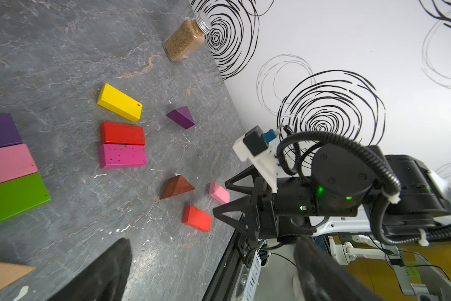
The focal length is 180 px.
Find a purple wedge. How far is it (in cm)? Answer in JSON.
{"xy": [182, 118], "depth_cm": 36.6}
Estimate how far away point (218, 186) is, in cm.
40.4
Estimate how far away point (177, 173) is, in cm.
33.7
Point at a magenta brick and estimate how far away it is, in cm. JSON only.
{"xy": [123, 156], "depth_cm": 24.6}
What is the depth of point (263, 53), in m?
0.632
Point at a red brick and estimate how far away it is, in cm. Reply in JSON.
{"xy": [121, 133], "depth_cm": 25.6}
